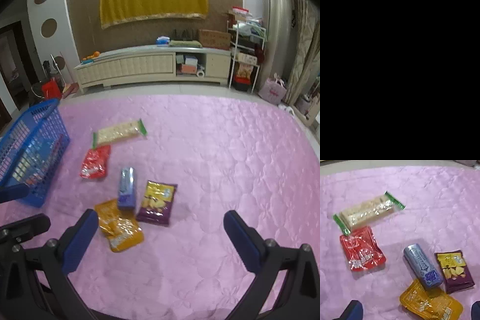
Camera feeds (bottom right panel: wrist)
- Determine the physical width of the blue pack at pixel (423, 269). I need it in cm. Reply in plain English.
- For the blue pack at pixel (423, 269), the width is 3.1 centimetres.
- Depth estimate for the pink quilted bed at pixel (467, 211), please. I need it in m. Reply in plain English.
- From where the picture was taken, the pink quilted bed at pixel (467, 211) is about 0.378 metres away.
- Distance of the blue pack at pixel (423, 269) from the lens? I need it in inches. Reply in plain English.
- From the lens, the blue pack at pixel (423, 269) is about 9.6 inches away.
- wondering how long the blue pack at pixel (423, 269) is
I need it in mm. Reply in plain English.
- In the real world, the longest dimension of the blue pack at pixel (423, 269) is about 79 millimetres.
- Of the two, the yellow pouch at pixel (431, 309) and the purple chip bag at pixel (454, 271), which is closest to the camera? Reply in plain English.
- Of the yellow pouch at pixel (431, 309) and the purple chip bag at pixel (454, 271), the camera is closer to the yellow pouch.
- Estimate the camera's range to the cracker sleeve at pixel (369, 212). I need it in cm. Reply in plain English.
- The cracker sleeve at pixel (369, 212) appears at a camera distance of 30.1 centimetres.
